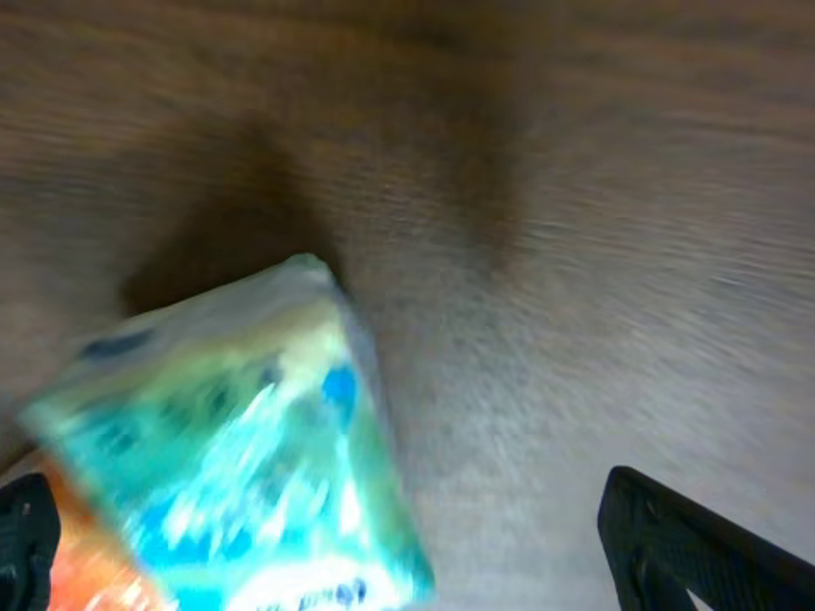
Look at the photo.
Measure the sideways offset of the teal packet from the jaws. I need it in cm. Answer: 1.8 cm left
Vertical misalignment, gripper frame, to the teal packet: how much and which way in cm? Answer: 1.9 cm up
